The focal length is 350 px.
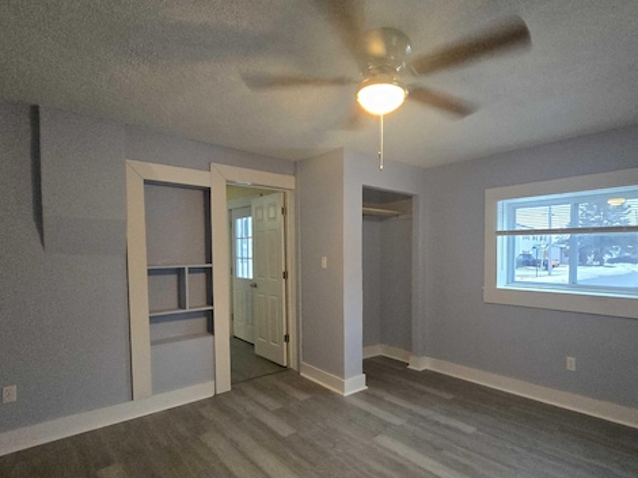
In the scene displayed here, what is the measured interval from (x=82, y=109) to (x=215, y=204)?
3.75ft

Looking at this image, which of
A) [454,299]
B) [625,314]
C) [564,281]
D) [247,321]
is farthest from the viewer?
[247,321]

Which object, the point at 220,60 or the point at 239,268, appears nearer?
the point at 220,60

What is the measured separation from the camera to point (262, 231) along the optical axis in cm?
454

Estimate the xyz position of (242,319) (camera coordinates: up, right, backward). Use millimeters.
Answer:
(-1255, -1119, -5373)

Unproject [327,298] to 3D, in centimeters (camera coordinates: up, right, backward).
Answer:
(-63, 11, -360)

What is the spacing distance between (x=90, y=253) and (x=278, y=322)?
1992mm

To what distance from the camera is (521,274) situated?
337 centimetres

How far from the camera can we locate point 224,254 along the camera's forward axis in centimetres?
354

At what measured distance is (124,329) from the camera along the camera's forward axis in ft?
9.95

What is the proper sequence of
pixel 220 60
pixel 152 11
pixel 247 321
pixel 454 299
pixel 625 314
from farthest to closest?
pixel 247 321 > pixel 454 299 > pixel 625 314 > pixel 220 60 > pixel 152 11

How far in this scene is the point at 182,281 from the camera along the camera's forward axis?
3.52 meters

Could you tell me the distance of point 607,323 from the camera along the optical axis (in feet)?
8.48

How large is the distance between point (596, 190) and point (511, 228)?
2.66 feet

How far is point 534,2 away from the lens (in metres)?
1.43

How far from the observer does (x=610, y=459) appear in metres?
1.99

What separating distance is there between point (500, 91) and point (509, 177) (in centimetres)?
143

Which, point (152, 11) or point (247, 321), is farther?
point (247, 321)

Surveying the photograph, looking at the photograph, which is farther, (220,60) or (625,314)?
(625,314)

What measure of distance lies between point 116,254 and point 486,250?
11.1 ft

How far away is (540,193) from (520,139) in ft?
1.76

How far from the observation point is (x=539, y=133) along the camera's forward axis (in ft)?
9.34

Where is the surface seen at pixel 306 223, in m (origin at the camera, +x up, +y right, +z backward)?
(0.14, -0.11, -3.93)
